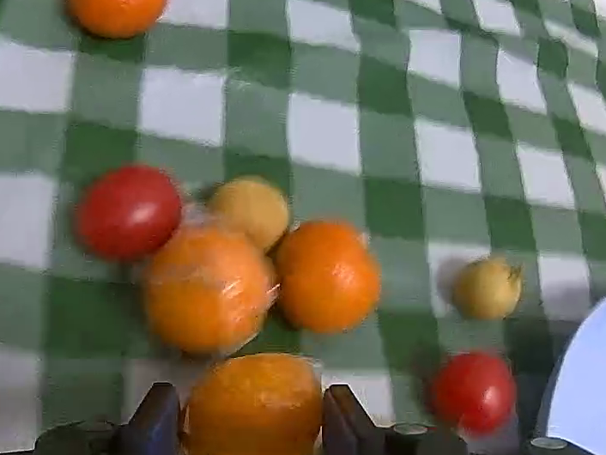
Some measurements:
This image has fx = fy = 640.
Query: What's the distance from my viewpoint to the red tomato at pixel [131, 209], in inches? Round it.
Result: 8 inches
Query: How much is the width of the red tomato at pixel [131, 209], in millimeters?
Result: 35 millimeters
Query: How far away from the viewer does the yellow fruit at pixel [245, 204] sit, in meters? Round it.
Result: 0.22 meters
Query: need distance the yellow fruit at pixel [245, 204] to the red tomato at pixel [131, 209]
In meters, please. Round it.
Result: 0.04 meters
